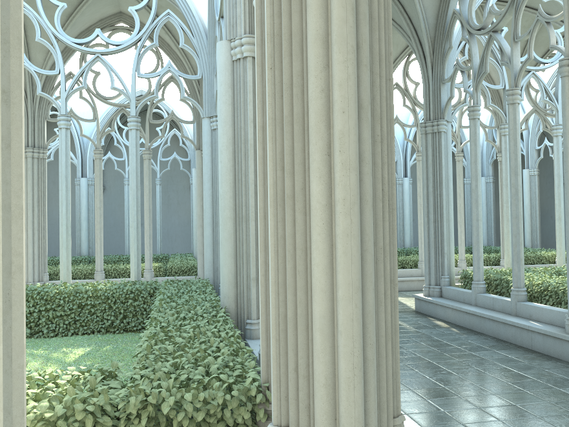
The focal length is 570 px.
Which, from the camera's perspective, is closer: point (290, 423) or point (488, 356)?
point (290, 423)

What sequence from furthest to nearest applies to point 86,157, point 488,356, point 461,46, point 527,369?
point 86,157 → point 461,46 → point 488,356 → point 527,369

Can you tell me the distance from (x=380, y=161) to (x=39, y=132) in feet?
46.3

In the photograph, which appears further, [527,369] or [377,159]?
[527,369]

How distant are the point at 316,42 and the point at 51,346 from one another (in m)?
7.71

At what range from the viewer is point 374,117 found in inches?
119

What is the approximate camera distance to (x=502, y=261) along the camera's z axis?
17454 millimetres

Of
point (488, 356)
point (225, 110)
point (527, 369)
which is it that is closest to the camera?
point (225, 110)

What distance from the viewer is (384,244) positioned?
3.04m

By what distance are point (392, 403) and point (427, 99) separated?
10.2 meters

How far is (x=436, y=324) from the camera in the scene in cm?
1066

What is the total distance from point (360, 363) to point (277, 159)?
1.11 m

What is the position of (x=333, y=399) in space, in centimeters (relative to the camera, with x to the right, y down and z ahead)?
(24, 92, 283)

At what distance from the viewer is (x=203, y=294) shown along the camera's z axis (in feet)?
26.9

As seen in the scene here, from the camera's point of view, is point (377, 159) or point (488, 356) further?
point (488, 356)

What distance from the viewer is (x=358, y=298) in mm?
2780

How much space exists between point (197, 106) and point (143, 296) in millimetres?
3841

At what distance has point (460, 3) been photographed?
11097 millimetres

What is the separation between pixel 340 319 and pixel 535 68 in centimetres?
1176

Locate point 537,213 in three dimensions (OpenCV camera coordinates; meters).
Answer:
(9.99, 0.00, 22.53)

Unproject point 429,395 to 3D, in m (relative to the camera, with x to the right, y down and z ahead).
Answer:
(1.57, 1.97, 6.19)

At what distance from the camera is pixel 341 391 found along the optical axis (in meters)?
2.77

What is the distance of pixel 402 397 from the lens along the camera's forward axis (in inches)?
241
